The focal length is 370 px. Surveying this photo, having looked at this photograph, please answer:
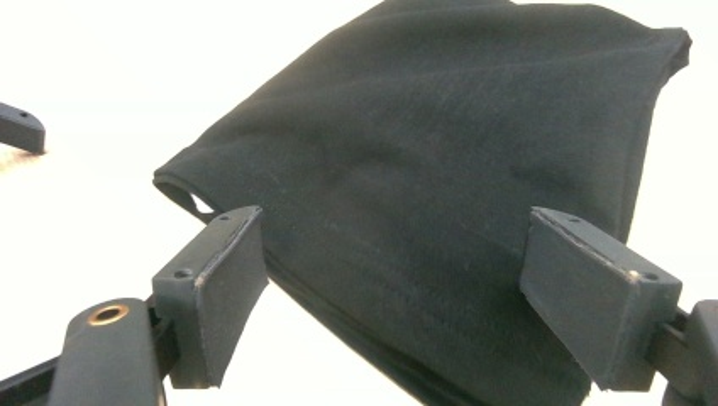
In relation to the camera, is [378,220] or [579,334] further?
[378,220]

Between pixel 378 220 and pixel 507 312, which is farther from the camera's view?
pixel 378 220

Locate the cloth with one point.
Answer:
[441, 153]

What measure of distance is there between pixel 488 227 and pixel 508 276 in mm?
20

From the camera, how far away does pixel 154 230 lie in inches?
6.62

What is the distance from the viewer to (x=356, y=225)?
0.13m

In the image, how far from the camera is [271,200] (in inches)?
5.44

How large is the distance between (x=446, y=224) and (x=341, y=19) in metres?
0.19

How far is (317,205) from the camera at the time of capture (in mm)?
135

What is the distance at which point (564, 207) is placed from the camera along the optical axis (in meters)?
0.12

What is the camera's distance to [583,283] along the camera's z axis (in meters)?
0.07

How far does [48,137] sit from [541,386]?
0.27 meters

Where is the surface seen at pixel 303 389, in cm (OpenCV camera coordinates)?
(-1.9, 6.4, 12.6)

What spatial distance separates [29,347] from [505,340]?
176mm

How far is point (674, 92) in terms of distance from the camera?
0.605ft

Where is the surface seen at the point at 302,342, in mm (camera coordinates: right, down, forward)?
(-21, 51, 135)

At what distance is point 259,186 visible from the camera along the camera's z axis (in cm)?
14.3

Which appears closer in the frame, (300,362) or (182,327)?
(182,327)
